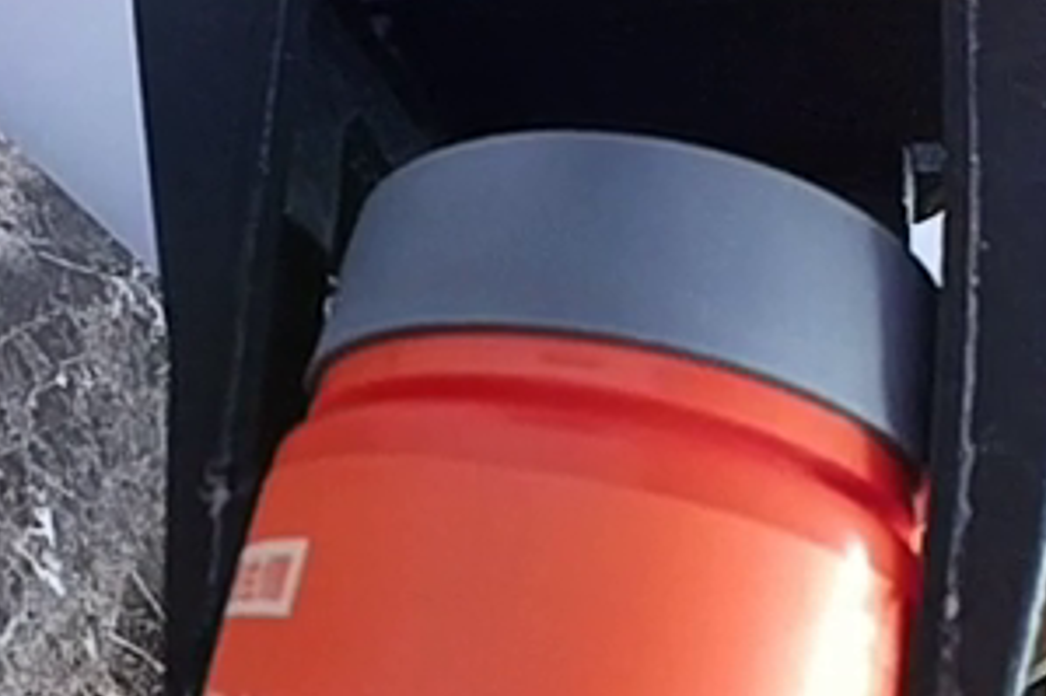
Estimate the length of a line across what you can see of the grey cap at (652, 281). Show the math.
True size ≈ 4.3 cm
Edge pixels: (352, 239), (927, 320)
Apparent size = sqrt((927 - 352)^2 + (320 - 239)^2) = 581 px
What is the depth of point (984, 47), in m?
0.08
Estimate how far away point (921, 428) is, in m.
0.08
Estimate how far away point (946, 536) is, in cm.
7.5
